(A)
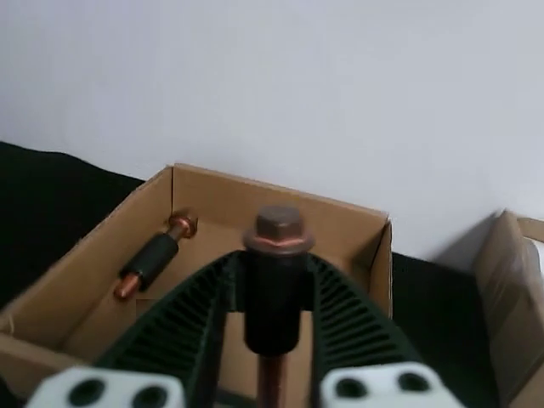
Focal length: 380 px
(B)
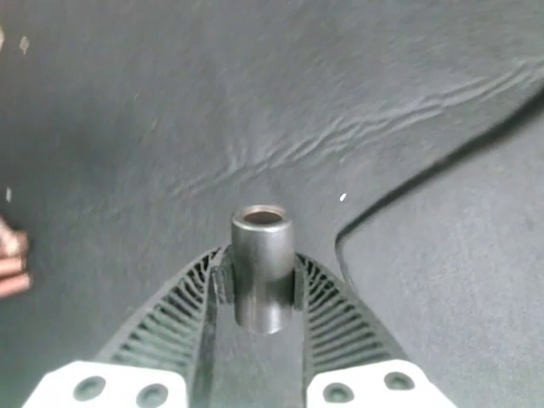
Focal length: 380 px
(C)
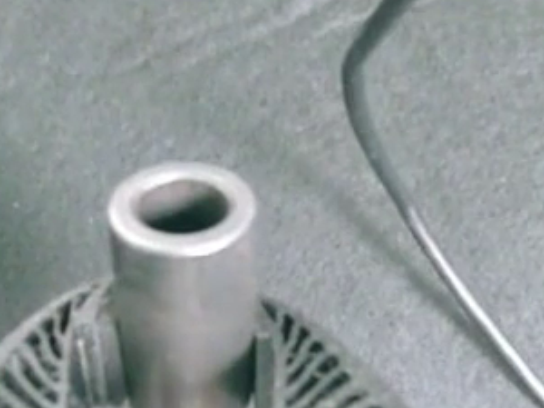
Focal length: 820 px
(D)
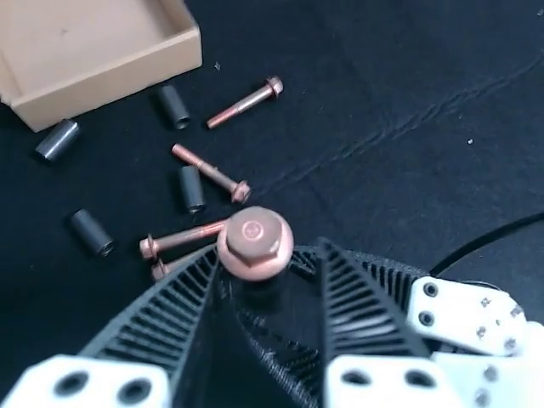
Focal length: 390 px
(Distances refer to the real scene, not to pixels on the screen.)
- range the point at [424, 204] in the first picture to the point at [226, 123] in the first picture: 6 in
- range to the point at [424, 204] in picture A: 11 in
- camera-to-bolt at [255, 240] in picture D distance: 4 in
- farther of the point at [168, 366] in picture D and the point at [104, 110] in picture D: the point at [104, 110] in picture D
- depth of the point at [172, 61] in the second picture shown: 11 in
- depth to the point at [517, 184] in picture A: 10 in
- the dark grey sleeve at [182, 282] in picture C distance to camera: 4 in
